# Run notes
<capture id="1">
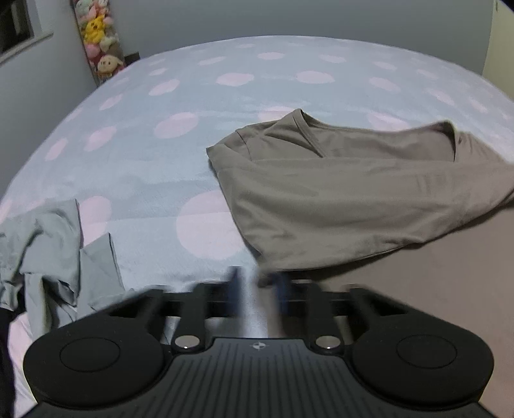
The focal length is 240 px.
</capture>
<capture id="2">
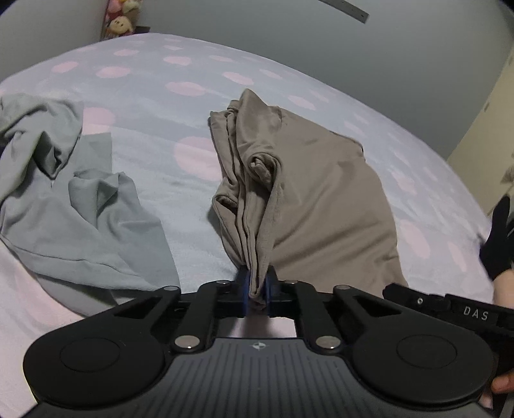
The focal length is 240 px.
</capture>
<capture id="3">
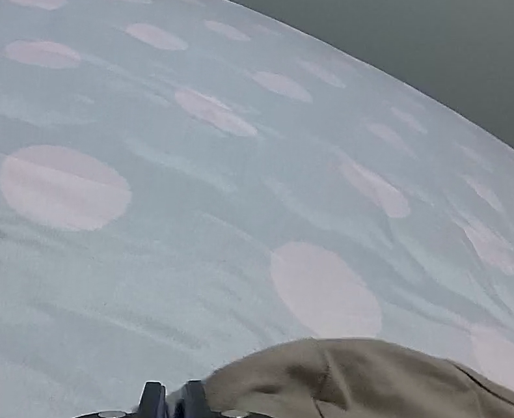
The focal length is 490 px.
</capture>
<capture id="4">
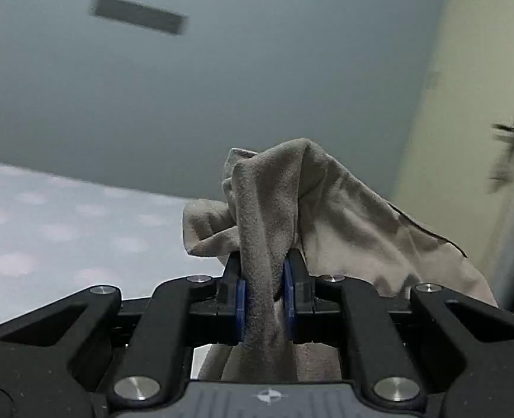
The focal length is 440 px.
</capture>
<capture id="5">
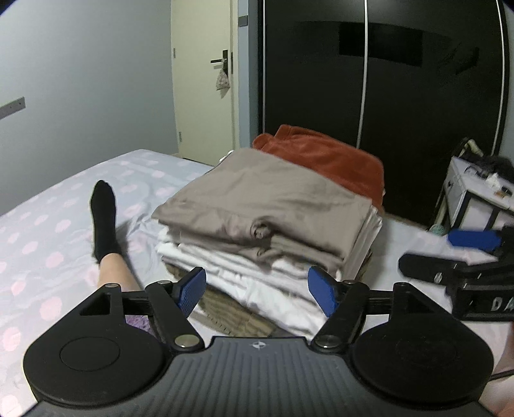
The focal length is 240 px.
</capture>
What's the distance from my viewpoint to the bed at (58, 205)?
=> Roughly 71.3 cm
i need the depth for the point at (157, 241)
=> Roughly 54.9 cm
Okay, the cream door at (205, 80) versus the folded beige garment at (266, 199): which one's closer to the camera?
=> The folded beige garment
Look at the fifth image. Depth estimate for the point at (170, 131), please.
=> Roughly 212.4 cm
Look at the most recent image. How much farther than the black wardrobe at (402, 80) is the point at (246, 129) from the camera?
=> Roughly 77.3 cm
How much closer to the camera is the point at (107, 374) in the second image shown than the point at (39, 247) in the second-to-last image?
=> 70.8 cm
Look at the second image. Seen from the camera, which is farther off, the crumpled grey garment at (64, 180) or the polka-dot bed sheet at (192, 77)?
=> The polka-dot bed sheet
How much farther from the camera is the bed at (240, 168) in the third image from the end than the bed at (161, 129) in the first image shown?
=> 5.1 cm
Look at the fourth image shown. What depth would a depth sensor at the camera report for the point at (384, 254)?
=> Roughly 19.0 cm
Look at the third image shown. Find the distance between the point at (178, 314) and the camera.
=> Roughly 20.3 cm
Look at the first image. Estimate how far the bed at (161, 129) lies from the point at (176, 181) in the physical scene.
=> Roughly 12.1 cm
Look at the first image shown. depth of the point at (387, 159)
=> Roughly 21.8 cm
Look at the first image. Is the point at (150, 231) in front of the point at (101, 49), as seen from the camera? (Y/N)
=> Y
